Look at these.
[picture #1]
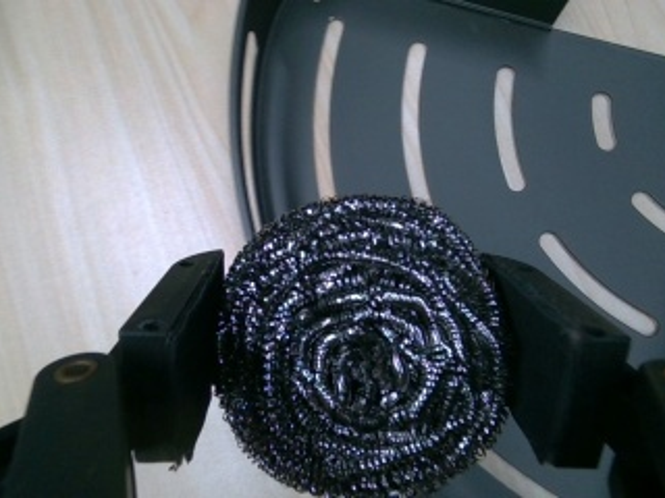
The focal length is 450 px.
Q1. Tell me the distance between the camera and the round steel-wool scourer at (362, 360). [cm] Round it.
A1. By my estimate, the round steel-wool scourer at (362, 360) is 7 cm from the camera.

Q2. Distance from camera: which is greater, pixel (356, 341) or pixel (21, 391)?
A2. Measured from the camera, the farther of pixel (356, 341) and pixel (21, 391) is pixel (21, 391).

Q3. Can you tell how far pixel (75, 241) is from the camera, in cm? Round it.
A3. In camera coordinates, pixel (75, 241) has a depth of 21 cm.

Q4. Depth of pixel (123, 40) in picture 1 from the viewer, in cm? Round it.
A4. From where the picture was taken, pixel (123, 40) in picture 1 is about 22 cm away.

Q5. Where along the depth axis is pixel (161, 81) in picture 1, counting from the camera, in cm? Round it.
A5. From where the picture was taken, pixel (161, 81) in picture 1 is about 22 cm away.

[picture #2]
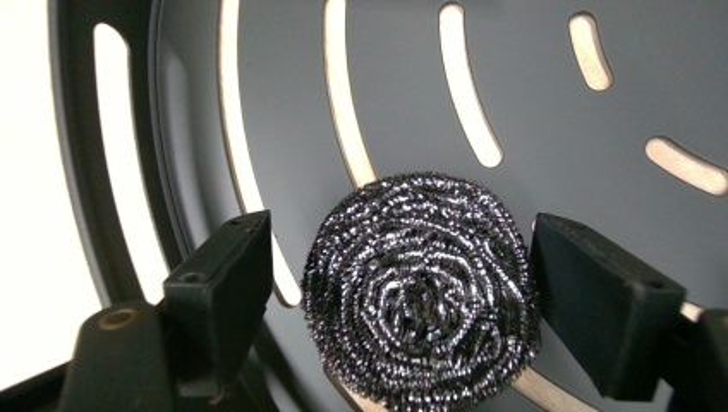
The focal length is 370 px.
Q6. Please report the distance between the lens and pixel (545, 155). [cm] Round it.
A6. The distance from the camera to pixel (545, 155) is 12 cm.

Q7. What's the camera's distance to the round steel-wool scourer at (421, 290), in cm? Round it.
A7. In this image, the depth of the round steel-wool scourer at (421, 290) is roughly 8 cm.

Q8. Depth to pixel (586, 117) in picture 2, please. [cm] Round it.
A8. Along the camera's viewing axis, pixel (586, 117) in picture 2 is 11 cm out.

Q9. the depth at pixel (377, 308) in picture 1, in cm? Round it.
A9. The distance between the lens and pixel (377, 308) in picture 1 is 7 cm.

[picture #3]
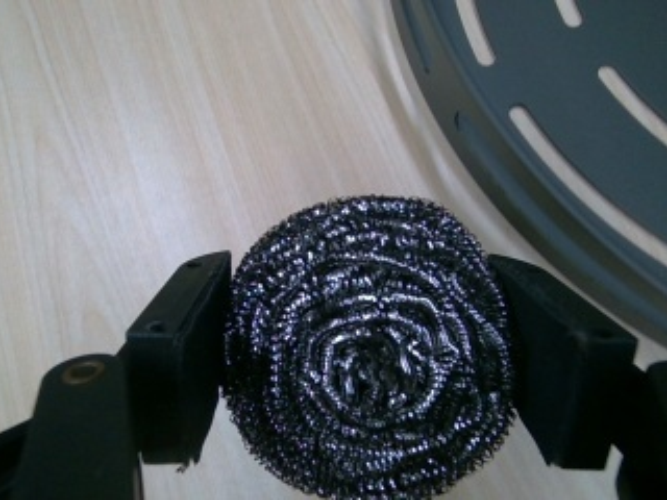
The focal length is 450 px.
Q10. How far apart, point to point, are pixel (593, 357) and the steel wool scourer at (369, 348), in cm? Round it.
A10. The segment joining pixel (593, 357) and the steel wool scourer at (369, 348) has a length of 3 cm.

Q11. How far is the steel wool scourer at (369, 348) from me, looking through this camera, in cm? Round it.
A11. Relative to the camera, the steel wool scourer at (369, 348) sits at a depth of 7 cm.

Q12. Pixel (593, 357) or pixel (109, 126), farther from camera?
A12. Measured from the camera, the farther of pixel (593, 357) and pixel (109, 126) is pixel (109, 126).

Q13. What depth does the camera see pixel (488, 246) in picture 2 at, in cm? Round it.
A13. The distance between the camera and pixel (488, 246) in picture 2 comes out to 8 cm.

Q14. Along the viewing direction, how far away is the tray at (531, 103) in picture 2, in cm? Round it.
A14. The tray at (531, 103) in picture 2 appears at a camera distance of 12 cm.

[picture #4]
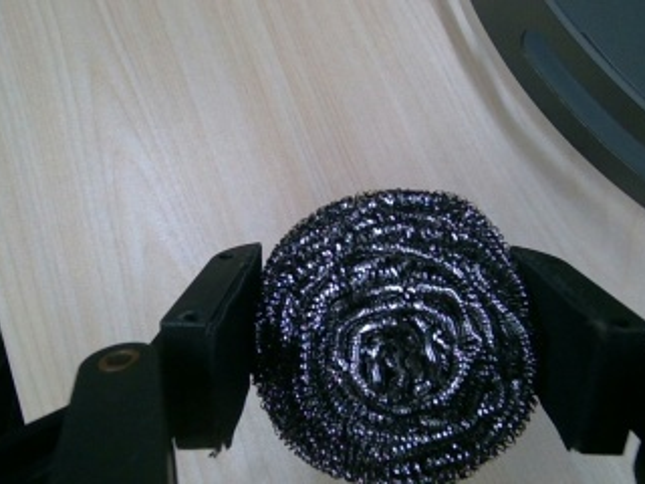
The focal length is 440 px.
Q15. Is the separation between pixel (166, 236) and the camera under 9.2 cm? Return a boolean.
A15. False

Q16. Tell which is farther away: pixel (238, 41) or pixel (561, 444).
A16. Between pixel (561, 444) and pixel (238, 41), the one that lies farther from the camera is pixel (238, 41).

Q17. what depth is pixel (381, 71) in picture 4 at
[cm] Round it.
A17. Along the camera's viewing axis, pixel (381, 71) in picture 4 is 18 cm out.

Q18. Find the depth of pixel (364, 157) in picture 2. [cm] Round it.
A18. From the lens, pixel (364, 157) in picture 2 is about 13 cm away.

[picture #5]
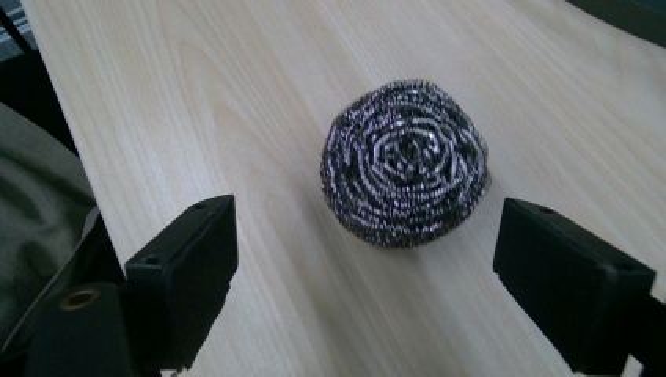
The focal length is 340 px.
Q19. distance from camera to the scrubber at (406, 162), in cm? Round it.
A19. Measured from the camera, the scrubber at (406, 162) is 11 cm away.

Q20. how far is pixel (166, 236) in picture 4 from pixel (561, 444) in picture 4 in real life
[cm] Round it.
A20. Going straight from pixel (561, 444) in picture 4 to pixel (166, 236) in picture 4 covers 17 cm.

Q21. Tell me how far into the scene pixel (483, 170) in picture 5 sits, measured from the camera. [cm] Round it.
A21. The range from the camera to pixel (483, 170) in picture 5 is 11 cm.

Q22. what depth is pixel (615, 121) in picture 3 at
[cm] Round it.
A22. Pixel (615, 121) in picture 3 is at a depth of 19 cm.

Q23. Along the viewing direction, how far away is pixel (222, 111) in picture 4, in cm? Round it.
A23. The camera sees pixel (222, 111) in picture 4 at a depth of 19 cm.

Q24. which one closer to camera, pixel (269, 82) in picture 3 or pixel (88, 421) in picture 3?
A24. Between pixel (269, 82) in picture 3 and pixel (88, 421) in picture 3, the one closer to the camera is pixel (88, 421) in picture 3.

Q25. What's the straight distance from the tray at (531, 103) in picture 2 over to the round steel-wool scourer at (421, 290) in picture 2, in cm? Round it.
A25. The tray at (531, 103) in picture 2 and the round steel-wool scourer at (421, 290) in picture 2 sit about 7 cm from each other.

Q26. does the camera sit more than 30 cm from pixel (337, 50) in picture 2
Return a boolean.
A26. False

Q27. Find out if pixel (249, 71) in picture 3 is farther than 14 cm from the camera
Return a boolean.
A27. True

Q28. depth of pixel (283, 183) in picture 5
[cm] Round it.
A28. The z-distance from the camera to pixel (283, 183) in picture 5 is 15 cm.

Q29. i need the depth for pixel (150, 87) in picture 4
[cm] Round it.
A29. The distance between the lens and pixel (150, 87) in picture 4 is 19 cm.

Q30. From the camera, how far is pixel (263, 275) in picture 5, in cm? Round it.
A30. In camera coordinates, pixel (263, 275) in picture 5 has a depth of 14 cm.

